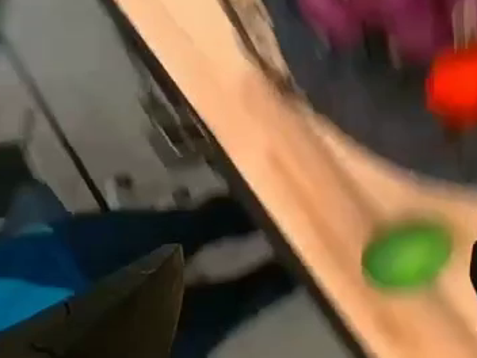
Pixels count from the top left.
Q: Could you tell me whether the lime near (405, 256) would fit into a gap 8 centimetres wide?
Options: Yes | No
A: Yes
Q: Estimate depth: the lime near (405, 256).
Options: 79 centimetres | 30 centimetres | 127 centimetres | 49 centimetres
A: 30 centimetres
